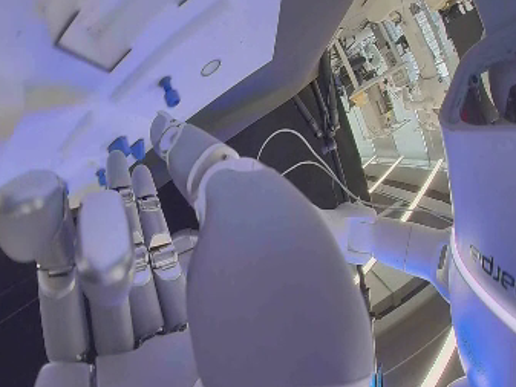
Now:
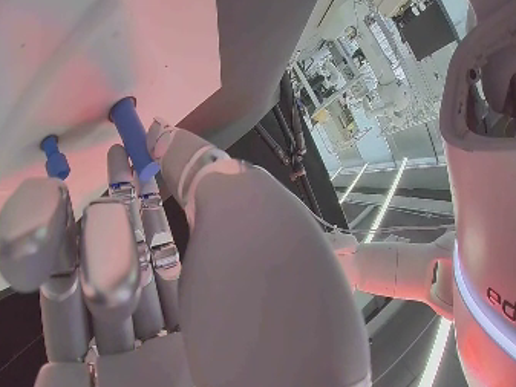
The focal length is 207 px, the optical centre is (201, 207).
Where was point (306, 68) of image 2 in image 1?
[348, 46]
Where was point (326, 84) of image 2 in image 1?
[367, 67]
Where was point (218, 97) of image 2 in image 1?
[269, 66]
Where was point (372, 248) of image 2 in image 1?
[389, 223]
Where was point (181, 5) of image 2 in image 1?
[258, 4]
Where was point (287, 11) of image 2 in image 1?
[328, 7]
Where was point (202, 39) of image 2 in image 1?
[266, 25]
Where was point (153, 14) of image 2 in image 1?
[241, 9]
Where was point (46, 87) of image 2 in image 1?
[174, 44]
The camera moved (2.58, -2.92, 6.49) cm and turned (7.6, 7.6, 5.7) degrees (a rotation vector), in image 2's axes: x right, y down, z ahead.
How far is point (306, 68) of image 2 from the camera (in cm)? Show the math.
Same point in image 1: (348, 46)
Lens distortion: too large to triangulate
Depth ~ 286.2 cm
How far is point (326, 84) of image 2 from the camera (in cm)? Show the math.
Same point in image 1: (367, 67)
Lens distortion: too large to triangulate
Depth ~ 285.9 cm
